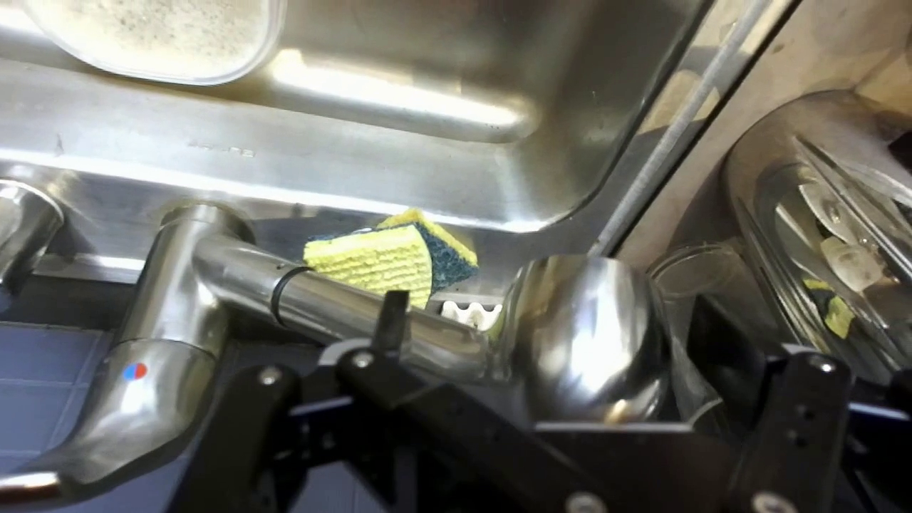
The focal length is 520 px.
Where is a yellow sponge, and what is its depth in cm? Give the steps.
Position in the image: (378, 261)
Opposite edges: (330, 238), (432, 270)
Size in pixels = √((432 - 330)² + (270 - 238)²) = 107 px
Actual size ≈ 6.4 cm
Depth = focal length × actual size / size in pixels = 520 × 6.4 / 107 = 31.1 cm
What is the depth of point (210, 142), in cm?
33.2
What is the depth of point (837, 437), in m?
0.09
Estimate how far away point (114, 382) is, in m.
0.23
